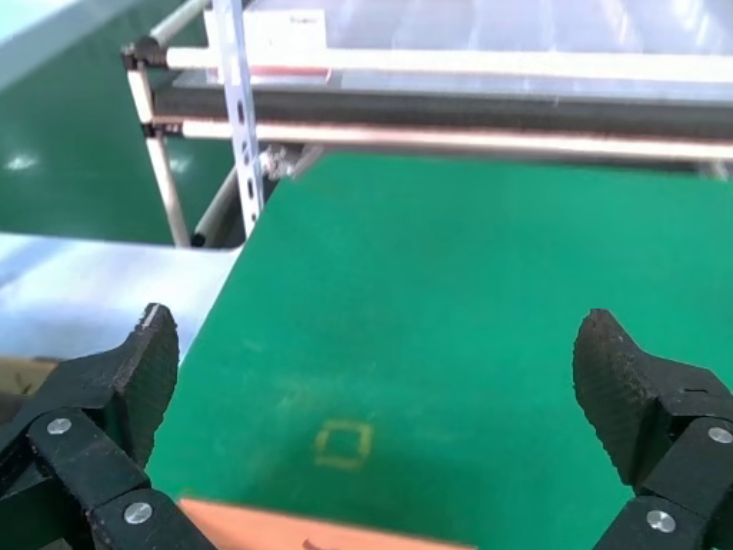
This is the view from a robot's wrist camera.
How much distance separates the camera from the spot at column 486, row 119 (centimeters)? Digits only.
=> 88.8
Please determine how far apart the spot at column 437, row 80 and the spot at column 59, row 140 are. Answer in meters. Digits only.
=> 2.073
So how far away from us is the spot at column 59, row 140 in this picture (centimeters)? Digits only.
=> 247.4
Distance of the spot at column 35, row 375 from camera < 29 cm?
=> nope
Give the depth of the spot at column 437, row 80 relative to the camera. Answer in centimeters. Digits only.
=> 91.6
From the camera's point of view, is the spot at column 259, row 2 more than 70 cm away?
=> yep
